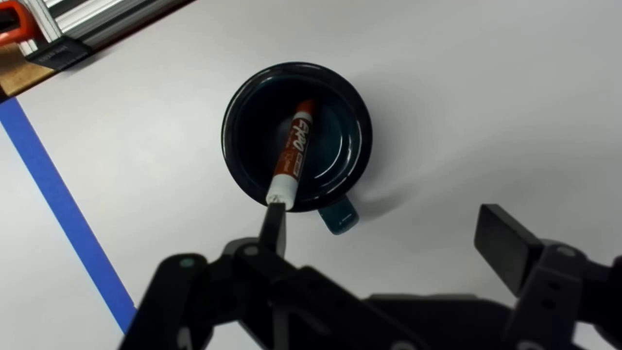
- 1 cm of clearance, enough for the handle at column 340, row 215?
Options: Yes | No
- No
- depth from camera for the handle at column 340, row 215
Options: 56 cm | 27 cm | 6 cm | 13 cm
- 27 cm
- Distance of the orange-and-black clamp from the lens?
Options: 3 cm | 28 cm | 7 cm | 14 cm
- 28 cm
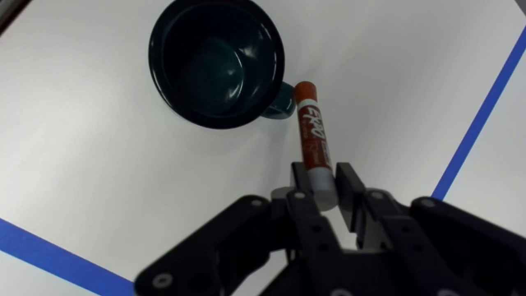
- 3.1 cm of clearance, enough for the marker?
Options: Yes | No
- Yes
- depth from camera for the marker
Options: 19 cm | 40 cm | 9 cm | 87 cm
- 19 cm
